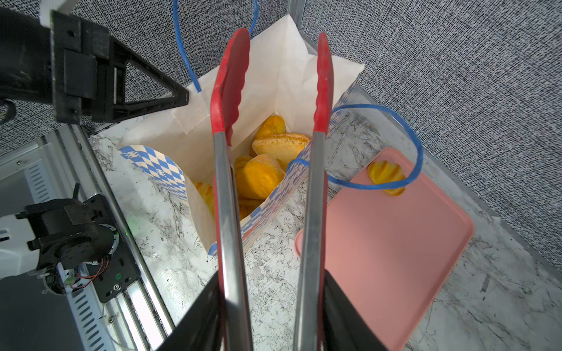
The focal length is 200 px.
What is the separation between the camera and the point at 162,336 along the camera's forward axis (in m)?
0.355

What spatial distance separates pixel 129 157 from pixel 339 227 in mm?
412

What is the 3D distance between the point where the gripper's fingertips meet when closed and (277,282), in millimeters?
351

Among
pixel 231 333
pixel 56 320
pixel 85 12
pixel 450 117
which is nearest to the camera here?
pixel 231 333

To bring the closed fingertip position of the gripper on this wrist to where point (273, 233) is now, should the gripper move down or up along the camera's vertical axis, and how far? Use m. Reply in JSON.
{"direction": "down", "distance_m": 0.085}

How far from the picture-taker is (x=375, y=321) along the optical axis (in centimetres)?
38.7

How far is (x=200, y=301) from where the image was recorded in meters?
0.072

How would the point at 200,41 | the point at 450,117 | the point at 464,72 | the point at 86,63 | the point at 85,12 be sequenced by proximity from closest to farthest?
the point at 86,63, the point at 85,12, the point at 464,72, the point at 450,117, the point at 200,41

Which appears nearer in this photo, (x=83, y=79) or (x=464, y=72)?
(x=83, y=79)

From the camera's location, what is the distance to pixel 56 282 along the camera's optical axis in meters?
0.371

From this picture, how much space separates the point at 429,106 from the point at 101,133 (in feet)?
2.824

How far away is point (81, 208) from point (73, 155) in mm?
240

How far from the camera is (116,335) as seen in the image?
13.72 inches

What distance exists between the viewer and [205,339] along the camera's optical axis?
66mm

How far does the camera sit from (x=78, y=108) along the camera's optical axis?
14.8 cm

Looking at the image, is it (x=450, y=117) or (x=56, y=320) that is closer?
(x=56, y=320)

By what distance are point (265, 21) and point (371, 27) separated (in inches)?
13.36

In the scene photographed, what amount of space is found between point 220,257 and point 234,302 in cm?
1.8

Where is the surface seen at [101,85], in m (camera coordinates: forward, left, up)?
(0.159, 0.139, 0.063)

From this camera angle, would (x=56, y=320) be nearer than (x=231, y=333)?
No

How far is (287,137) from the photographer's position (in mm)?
376

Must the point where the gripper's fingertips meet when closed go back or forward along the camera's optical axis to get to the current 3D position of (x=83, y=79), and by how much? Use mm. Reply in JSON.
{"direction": "forward", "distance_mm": 49}

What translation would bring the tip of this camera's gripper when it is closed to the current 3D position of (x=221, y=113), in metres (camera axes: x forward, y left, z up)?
(0.020, 0.029, 0.081)

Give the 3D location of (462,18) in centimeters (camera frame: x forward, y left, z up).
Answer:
(40.0, -38.8, 28.7)

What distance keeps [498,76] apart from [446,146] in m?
0.185

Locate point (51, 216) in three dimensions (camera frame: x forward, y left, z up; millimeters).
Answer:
(284, 321, -65)

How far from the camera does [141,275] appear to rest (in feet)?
1.271
